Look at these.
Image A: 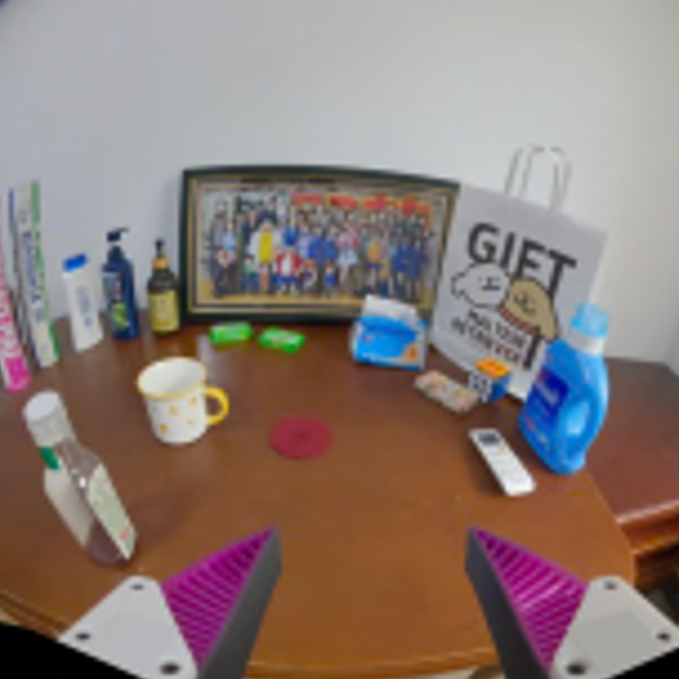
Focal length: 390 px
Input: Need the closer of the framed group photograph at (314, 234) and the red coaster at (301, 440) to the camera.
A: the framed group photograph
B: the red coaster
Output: B
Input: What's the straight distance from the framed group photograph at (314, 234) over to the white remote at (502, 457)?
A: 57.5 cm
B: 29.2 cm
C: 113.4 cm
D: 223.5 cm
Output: A
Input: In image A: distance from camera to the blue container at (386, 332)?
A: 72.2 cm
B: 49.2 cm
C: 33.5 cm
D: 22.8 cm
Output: A
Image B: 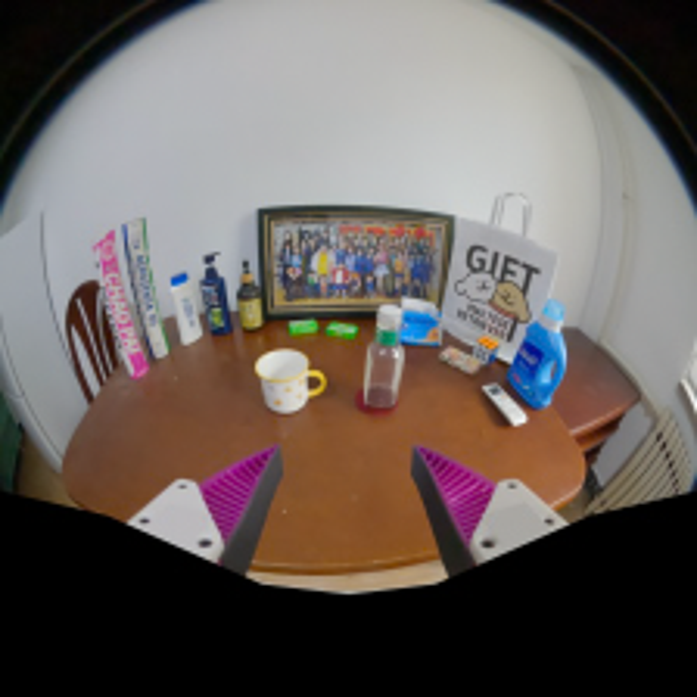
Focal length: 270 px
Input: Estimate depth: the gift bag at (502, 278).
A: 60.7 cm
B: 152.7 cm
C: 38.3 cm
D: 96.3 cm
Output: A
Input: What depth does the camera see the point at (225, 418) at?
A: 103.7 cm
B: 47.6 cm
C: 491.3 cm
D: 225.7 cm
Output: B
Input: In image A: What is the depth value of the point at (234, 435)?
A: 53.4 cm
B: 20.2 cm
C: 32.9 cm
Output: A
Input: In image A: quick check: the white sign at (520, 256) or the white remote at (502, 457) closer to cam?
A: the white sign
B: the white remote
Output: B
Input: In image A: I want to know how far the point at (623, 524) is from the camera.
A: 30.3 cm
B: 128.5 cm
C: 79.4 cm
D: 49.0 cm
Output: D
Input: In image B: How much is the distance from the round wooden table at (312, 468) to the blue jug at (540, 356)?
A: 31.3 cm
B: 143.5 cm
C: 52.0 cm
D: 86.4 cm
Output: C
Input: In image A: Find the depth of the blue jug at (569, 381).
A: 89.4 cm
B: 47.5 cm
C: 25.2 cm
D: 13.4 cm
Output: B
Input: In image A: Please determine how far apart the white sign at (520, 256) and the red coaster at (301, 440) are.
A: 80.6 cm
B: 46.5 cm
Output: B
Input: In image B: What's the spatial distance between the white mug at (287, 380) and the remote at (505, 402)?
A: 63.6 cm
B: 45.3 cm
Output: B
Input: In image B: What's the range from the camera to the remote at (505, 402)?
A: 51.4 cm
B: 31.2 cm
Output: A
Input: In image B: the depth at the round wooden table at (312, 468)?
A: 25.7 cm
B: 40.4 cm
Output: B
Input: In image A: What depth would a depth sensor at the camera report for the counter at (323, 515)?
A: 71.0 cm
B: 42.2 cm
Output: B
